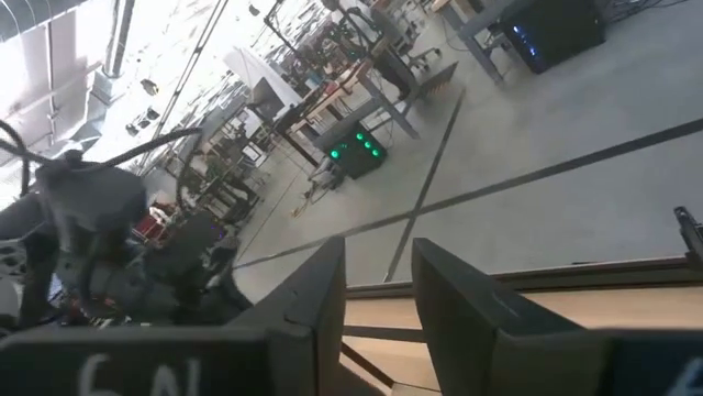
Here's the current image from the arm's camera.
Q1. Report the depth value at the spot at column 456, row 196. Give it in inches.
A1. 95.0 in

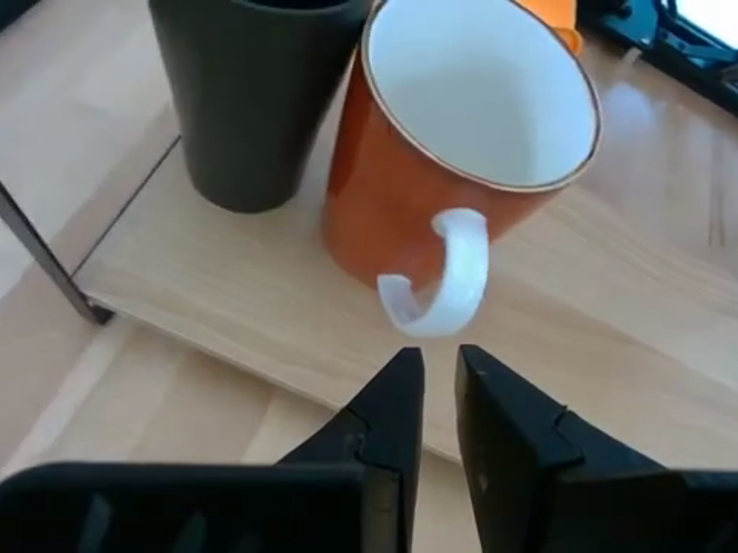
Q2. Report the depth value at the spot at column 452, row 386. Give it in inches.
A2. 10.1 in

